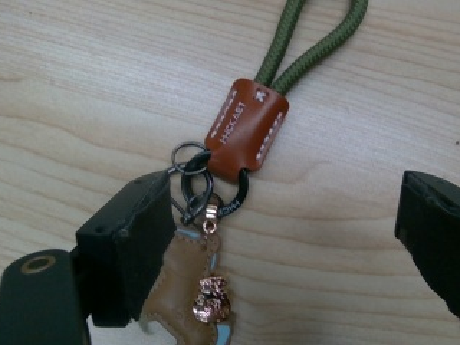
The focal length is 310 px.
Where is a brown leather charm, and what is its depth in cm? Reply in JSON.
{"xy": [240, 138], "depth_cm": 12.2}
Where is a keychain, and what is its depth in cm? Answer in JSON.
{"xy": [189, 301], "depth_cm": 12.6}
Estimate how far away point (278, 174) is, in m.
0.134
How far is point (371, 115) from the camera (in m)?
0.135
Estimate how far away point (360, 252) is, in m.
0.133
